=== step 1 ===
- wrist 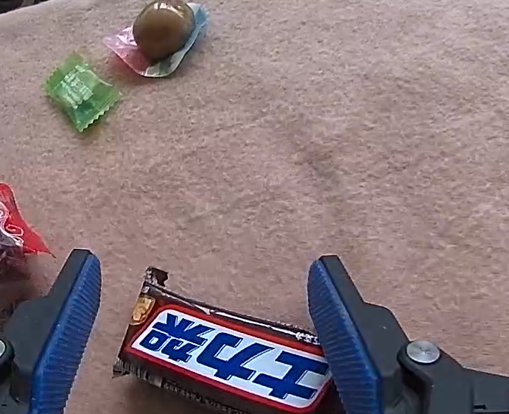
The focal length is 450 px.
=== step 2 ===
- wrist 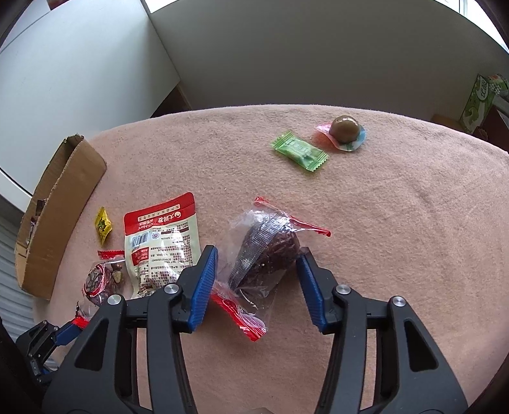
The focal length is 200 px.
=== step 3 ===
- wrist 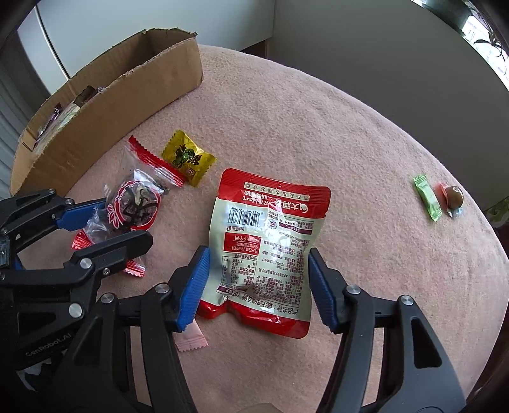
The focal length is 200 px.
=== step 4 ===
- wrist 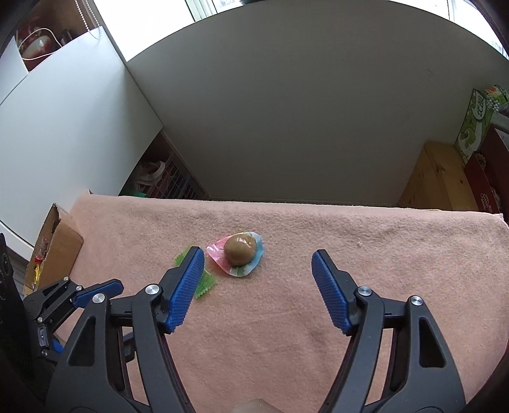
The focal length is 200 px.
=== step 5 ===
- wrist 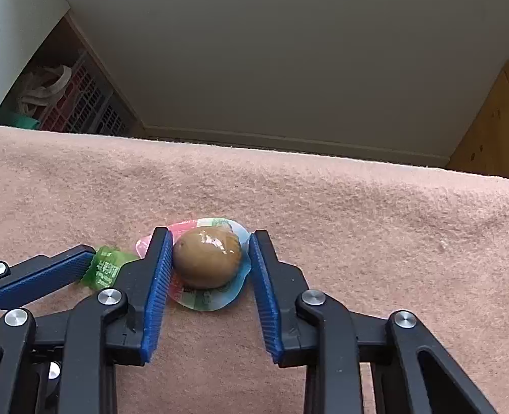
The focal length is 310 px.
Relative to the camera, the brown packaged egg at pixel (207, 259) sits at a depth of 12 cm.
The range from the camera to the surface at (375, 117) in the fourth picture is 45 cm.
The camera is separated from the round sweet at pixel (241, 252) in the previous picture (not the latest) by 15 cm.
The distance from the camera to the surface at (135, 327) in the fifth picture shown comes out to 7 cm.
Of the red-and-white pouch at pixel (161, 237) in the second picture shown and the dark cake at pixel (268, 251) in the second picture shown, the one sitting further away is the red-and-white pouch.
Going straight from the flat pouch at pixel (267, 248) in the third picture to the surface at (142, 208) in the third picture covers 8 cm.
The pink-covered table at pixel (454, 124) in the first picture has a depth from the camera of 13 cm.
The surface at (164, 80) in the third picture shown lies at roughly 14 cm from the camera.
